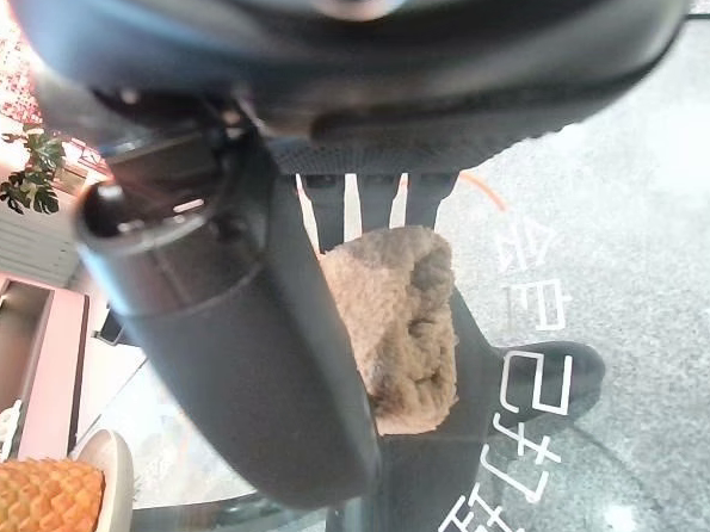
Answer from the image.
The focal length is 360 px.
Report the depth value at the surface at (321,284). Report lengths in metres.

Its depth is about 0.069 metres.

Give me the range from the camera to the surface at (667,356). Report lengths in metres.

0.114 metres, roughly.

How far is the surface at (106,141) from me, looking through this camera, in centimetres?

Estimated at 4.9 centimetres.

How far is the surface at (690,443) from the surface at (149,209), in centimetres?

I get 15.0 centimetres.

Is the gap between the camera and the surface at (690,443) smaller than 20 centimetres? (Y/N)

Y

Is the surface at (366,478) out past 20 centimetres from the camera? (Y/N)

N

